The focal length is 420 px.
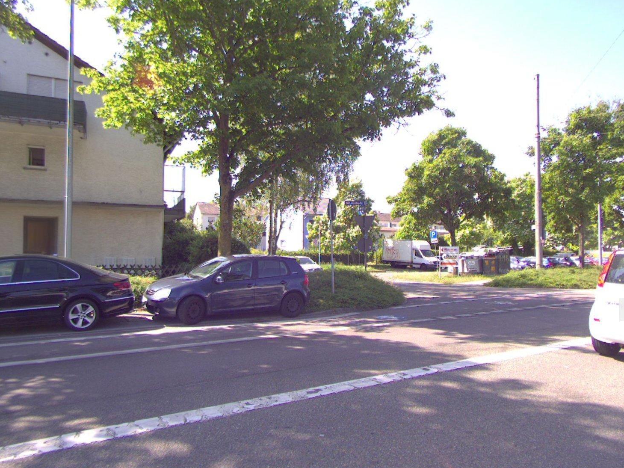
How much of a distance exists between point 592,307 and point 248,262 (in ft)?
22.3

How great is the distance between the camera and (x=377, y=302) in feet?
41.7

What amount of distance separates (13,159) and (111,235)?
4494 millimetres

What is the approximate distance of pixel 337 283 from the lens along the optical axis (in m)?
13.5

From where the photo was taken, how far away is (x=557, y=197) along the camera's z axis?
23165 mm

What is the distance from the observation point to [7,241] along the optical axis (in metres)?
15.8

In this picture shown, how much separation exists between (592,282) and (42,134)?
18.2m

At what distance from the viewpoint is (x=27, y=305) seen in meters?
7.46

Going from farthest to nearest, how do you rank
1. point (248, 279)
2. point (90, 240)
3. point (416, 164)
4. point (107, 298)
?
point (416, 164) → point (90, 240) → point (248, 279) → point (107, 298)

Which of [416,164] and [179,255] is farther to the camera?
[416,164]

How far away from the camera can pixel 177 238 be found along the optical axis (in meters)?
18.4

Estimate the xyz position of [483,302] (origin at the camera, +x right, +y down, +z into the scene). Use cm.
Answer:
(497, 192, 1259)

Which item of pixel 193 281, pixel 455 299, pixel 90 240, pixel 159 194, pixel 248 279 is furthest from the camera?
pixel 159 194

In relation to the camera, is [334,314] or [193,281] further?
[334,314]

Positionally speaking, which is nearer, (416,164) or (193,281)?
(193,281)

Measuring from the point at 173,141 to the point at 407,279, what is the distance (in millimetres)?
16244

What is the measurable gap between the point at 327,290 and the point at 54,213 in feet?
38.3

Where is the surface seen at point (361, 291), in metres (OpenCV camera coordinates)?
(1.44, 1.64, 12.43)

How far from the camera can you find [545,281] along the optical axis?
69.7ft

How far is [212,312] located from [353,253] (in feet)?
127

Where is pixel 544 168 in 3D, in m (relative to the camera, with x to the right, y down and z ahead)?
(13.11, -3.57, 24.94)

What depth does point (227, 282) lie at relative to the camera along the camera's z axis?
31.4 ft

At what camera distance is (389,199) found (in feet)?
97.0
